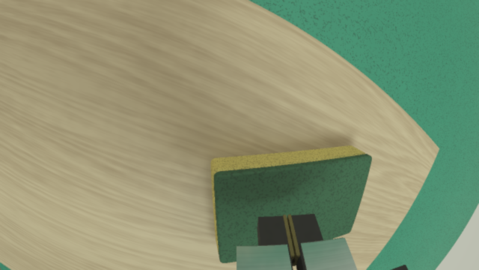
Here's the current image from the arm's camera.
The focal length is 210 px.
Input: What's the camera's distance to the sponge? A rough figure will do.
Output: around 13 cm
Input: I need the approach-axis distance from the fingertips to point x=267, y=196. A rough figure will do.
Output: around 2 cm
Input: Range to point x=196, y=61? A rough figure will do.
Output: around 12 cm
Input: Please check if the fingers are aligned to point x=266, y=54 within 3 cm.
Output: no
